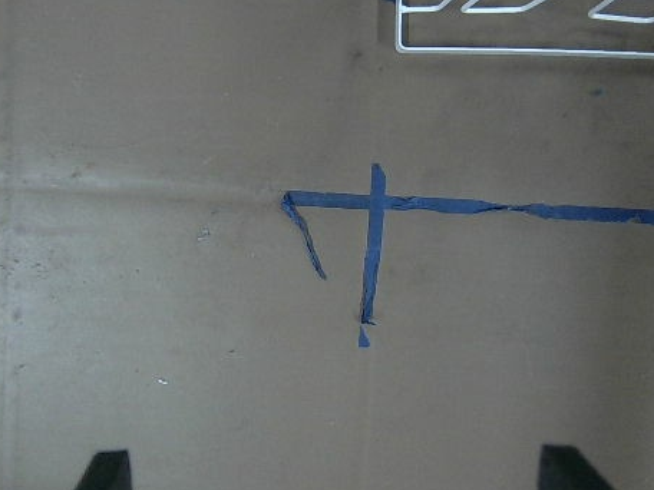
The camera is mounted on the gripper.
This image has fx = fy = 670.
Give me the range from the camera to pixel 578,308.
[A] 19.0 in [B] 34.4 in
[A] 19.0 in
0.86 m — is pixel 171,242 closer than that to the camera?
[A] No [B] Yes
[B] Yes
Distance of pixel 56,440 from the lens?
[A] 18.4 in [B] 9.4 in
[A] 18.4 in
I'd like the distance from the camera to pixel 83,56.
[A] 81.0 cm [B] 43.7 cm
[B] 43.7 cm
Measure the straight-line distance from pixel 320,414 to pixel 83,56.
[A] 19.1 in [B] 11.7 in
[B] 11.7 in
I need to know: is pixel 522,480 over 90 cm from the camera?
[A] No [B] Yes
[A] No
